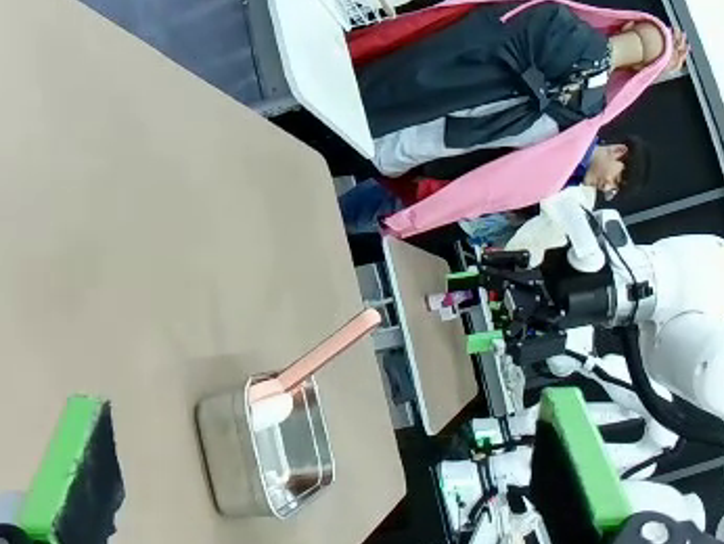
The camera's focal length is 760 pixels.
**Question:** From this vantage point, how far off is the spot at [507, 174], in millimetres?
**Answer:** 2118

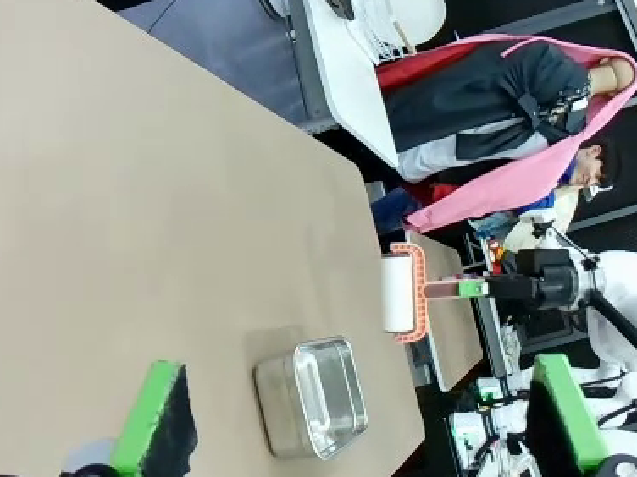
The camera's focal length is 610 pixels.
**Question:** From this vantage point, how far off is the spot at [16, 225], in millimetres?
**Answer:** 390

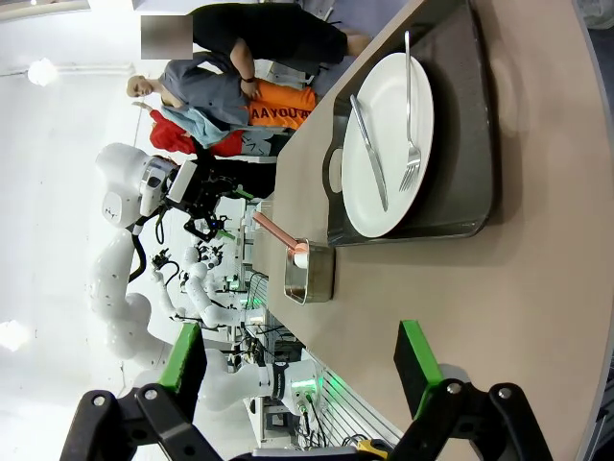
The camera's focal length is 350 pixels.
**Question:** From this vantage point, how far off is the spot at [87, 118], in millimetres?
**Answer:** 3849

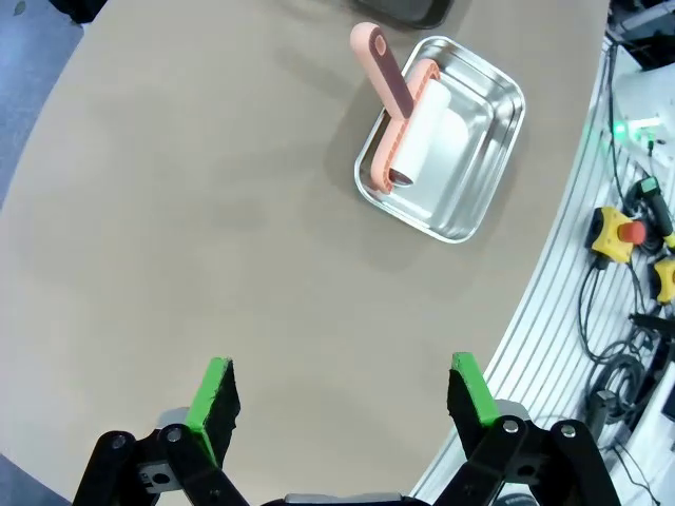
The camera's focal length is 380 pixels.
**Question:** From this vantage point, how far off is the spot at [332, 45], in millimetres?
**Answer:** 359

